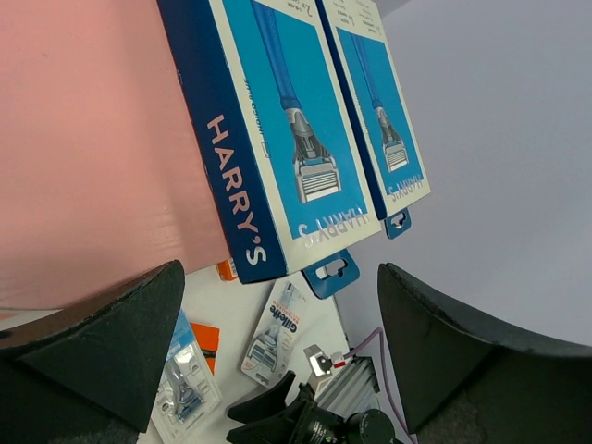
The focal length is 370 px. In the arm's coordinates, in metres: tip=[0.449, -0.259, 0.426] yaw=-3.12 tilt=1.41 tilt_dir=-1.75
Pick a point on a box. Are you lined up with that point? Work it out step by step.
Box: pixel (257, 76)
Going straight down, the gripper lands at: (211, 286)
Error right in the picture ≈ -0.014 m (as if seen from straight overhead; perspective puts the point's pixel right of the landing spot)
Error up in the picture ≈ 0.100 m
Picture right, in the arm's axes = (cos(yaw), sin(yaw)) = (cos(-3.12), sin(-3.12)) = (-1.000, -0.022)
Picture up, in the arm's axes = (-sin(yaw), cos(yaw)) = (0.022, -1.000)
Move = error right × picture right + error up × picture up = -0.014 × (-1.000, -0.022) + 0.100 × (0.022, -1.000) = (0.016, -0.100) m
New position = tip + move = (0.449, -0.259) + (0.016, -0.100) = (0.465, -0.359) m
Length of the move = √(0.016² + (-0.100)²) = 0.101 m
Lined up (within 0.02 m)? 0.101 ≥ 0.02, so no
